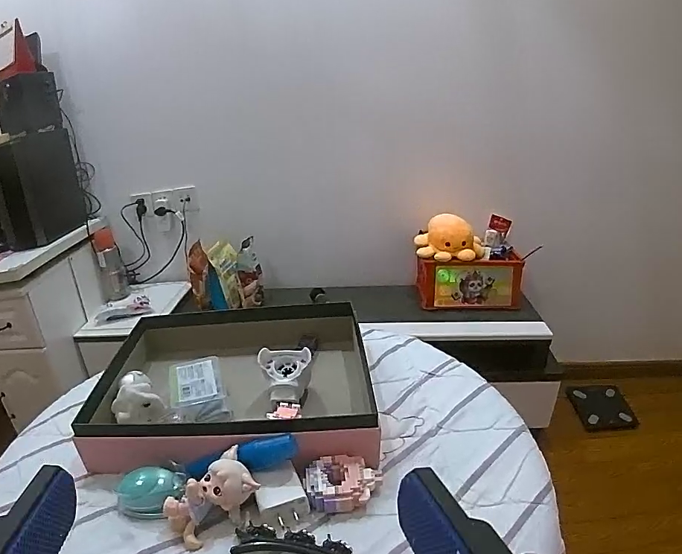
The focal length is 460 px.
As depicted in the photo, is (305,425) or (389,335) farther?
(389,335)

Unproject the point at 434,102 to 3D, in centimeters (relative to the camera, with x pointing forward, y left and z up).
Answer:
(138.8, -31.9, 56.0)

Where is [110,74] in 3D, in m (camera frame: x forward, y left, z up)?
(1.344, 0.741, 0.738)

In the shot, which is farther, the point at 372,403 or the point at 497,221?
the point at 497,221

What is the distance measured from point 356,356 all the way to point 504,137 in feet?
3.90

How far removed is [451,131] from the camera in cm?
141.9

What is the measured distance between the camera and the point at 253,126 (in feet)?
4.67

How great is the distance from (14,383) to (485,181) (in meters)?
1.67

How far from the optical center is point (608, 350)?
5.420 ft

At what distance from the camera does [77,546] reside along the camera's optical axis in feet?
0.90

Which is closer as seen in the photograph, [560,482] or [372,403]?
[372,403]

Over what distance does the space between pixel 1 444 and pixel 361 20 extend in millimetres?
2016

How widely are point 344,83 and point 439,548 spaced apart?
4.775 ft

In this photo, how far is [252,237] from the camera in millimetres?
1414

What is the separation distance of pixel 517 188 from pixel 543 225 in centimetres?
16.3

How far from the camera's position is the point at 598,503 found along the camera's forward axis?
1.09 m

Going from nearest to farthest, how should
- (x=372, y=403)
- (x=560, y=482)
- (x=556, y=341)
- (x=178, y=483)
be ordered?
(x=178, y=483) < (x=372, y=403) < (x=560, y=482) < (x=556, y=341)

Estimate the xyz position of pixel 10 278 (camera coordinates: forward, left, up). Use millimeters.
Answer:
(1029, 897, 28)

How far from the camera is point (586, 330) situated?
1629mm

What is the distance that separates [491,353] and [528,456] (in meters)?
0.93

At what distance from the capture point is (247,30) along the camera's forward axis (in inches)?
51.63

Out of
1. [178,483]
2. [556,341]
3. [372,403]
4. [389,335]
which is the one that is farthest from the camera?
[556,341]

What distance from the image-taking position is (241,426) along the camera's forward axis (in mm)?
356
